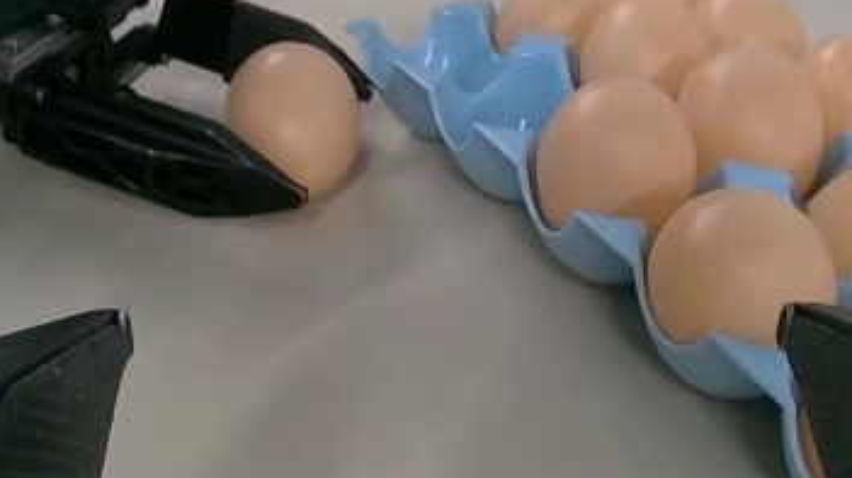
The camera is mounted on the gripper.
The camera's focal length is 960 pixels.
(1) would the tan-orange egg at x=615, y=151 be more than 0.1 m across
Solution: no
